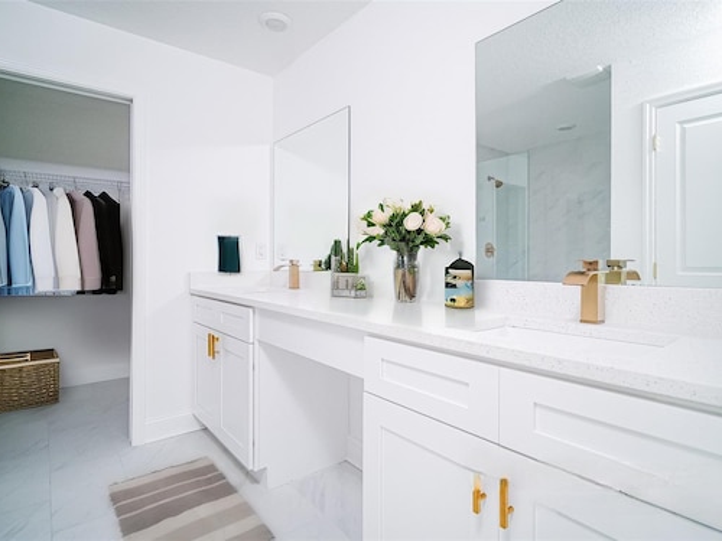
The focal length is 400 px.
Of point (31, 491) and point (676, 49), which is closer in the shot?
point (676, 49)

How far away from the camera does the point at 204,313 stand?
7.79 ft

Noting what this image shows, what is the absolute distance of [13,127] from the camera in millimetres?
3344

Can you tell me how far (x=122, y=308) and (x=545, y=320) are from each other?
383 centimetres

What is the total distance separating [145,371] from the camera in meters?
2.48

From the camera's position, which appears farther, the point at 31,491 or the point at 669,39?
the point at 31,491

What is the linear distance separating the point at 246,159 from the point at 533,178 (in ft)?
6.83

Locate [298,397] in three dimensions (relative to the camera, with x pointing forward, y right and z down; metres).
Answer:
(1.92, -0.28, 0.59)

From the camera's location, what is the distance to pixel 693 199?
929mm

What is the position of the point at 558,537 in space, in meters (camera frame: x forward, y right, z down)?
(0.71, 0.36, 0.49)

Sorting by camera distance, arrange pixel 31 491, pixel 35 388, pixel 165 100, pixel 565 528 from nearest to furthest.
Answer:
pixel 565 528 < pixel 31 491 < pixel 165 100 < pixel 35 388

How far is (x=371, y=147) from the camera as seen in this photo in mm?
2021

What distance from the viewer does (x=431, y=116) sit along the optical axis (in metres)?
1.69

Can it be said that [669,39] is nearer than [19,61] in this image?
Yes

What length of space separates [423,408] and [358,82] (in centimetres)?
174

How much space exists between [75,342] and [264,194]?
2.21 m

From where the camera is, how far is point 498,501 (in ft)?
2.61

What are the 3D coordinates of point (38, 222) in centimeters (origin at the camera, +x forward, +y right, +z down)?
(277, -203, -30)

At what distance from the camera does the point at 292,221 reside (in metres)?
2.68

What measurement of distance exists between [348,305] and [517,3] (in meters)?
1.25

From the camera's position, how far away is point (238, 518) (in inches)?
65.0

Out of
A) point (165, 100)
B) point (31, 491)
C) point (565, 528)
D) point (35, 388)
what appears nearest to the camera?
point (565, 528)

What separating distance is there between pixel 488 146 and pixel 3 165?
366cm
